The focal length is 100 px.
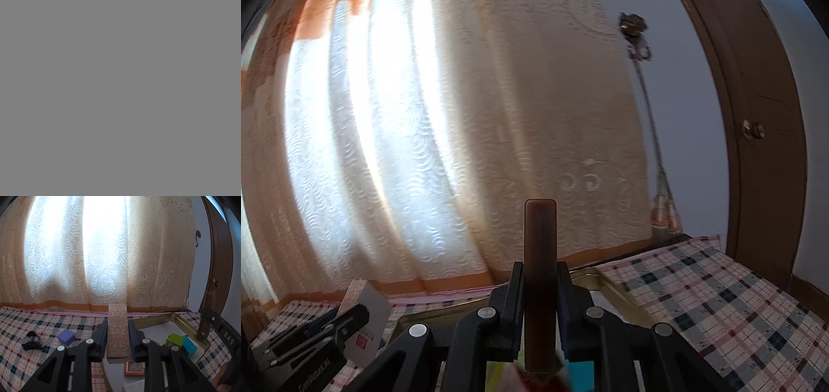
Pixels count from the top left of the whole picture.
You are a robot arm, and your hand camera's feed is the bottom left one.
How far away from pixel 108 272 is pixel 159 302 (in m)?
0.257

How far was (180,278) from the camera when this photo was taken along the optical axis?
1.179 feet

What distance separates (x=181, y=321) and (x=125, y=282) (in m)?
0.250

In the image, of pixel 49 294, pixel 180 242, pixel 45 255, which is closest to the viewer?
pixel 45 255

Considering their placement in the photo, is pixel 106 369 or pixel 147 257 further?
pixel 147 257

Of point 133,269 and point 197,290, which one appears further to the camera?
point 197,290

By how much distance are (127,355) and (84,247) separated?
309 millimetres

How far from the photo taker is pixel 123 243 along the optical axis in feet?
0.893

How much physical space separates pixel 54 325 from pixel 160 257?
440 millimetres

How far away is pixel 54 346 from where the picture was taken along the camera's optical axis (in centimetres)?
18.2

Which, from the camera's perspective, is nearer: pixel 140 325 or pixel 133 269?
pixel 140 325

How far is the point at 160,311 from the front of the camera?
0.421 metres

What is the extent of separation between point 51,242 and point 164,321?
1.706 ft

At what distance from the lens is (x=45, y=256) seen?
0.869 ft

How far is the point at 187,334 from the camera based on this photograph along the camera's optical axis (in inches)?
9.91

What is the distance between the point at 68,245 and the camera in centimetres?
24.1

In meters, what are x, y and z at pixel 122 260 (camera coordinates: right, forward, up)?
(0.005, 0.294, 0.106)

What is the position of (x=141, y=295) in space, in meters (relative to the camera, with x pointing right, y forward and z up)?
(0.084, 0.368, -0.006)

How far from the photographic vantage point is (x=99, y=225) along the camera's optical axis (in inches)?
9.43

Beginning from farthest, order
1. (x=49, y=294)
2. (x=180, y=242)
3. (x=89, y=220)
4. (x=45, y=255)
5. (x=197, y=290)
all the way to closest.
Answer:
(x=197, y=290) > (x=49, y=294) > (x=180, y=242) > (x=45, y=255) > (x=89, y=220)

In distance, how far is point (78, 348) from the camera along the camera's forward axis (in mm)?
64

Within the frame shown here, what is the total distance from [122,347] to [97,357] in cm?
3.3

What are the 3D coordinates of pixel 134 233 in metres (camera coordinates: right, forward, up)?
(0.053, 0.296, 0.220)
